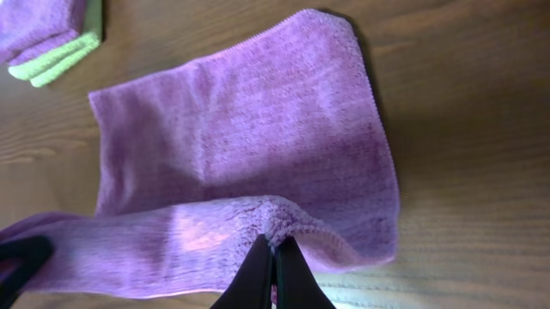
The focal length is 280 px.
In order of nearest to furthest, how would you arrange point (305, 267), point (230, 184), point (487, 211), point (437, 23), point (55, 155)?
1. point (305, 267)
2. point (487, 211)
3. point (437, 23)
4. point (230, 184)
5. point (55, 155)

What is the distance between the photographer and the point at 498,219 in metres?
0.153

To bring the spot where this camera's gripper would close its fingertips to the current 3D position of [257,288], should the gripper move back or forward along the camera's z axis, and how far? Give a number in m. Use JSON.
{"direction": "back", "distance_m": 0.036}

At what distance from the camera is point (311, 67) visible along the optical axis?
0.709 ft

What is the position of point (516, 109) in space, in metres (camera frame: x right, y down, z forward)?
(0.138, -0.025, 0.157)

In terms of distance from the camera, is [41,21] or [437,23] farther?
[41,21]

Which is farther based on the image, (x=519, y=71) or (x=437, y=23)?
(x=437, y=23)

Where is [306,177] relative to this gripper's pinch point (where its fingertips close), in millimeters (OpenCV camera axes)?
(25, -17, 111)

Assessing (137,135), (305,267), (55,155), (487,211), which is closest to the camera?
(305,267)

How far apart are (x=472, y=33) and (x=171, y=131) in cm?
25.2

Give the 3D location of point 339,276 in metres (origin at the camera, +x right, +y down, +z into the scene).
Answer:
(0.045, 0.083, 0.187)

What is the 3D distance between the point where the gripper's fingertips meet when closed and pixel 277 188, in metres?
0.121

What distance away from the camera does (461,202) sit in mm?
162

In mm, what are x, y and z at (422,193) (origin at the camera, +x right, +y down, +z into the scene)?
(93, 25, 172)

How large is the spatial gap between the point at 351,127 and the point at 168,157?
0.572 feet

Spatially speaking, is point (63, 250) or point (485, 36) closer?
point (485, 36)

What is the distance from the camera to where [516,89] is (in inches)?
6.21

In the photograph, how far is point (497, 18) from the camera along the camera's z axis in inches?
6.59

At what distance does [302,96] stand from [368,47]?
0.059m

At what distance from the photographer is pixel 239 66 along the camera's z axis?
9.79 inches

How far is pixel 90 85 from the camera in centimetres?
36.3

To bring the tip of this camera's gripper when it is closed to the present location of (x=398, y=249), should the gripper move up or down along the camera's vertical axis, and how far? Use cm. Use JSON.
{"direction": "down", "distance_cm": 2.5}

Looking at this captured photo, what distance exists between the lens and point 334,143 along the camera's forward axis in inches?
7.86

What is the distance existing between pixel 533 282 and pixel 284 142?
0.539ft

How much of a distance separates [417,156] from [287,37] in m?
0.137

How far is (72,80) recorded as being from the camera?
0.387 m

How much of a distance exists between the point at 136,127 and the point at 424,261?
0.940 feet
